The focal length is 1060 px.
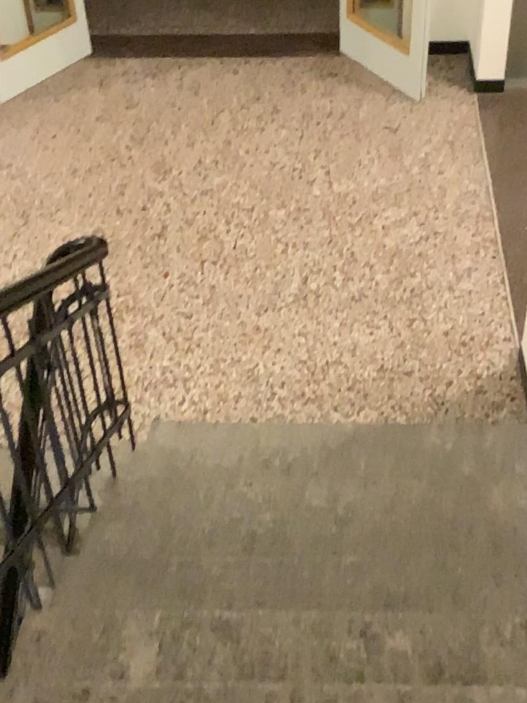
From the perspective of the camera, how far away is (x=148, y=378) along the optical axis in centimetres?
458

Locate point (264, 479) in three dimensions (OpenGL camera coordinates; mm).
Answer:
(3, -431, -3579)

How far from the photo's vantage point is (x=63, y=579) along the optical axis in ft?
9.36

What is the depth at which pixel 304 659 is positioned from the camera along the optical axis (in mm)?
2438

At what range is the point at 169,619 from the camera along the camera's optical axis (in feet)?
8.65

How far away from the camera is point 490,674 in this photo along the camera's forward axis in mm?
2361

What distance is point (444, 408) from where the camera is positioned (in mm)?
4317

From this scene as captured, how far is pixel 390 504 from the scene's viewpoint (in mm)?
3341

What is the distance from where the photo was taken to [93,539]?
10.3ft

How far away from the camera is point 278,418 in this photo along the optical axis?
4208 millimetres
